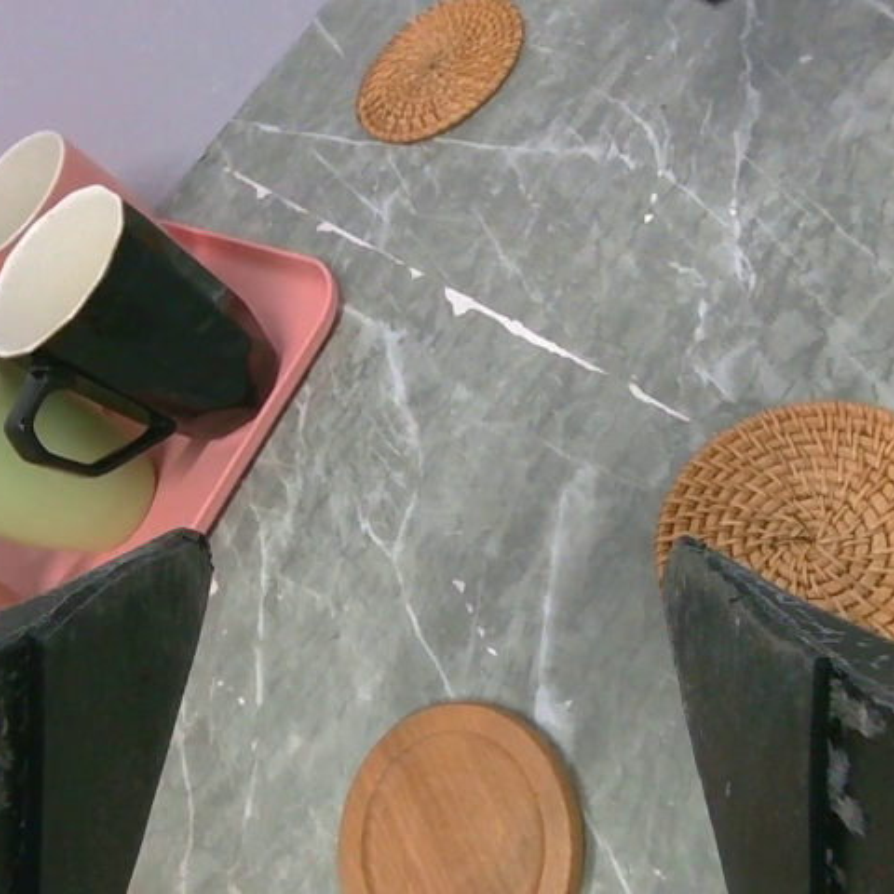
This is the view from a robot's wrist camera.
Q: Is the tool tip closer to the wooden coaster near (462, 811) or the black cup?
A: The wooden coaster.
Q: Are the gripper fingertips closer than 300 millimetres to the woven coaster near (824, 492)?
A: Yes.
